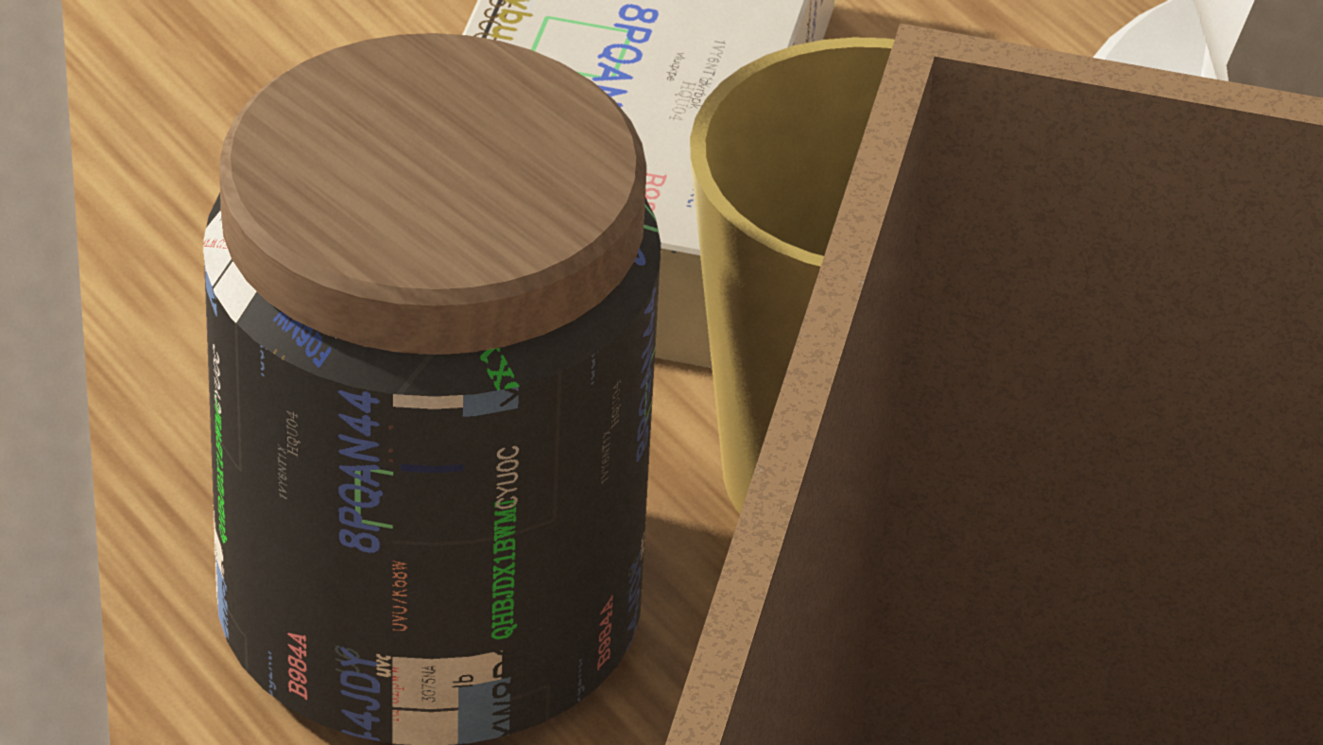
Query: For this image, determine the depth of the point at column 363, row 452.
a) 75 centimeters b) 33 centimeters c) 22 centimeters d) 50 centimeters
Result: a
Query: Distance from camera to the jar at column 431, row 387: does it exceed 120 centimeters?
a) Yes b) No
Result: b
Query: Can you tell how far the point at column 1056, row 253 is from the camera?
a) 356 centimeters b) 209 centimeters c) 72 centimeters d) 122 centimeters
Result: c
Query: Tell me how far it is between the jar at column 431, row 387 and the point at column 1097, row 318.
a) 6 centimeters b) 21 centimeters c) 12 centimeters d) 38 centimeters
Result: c
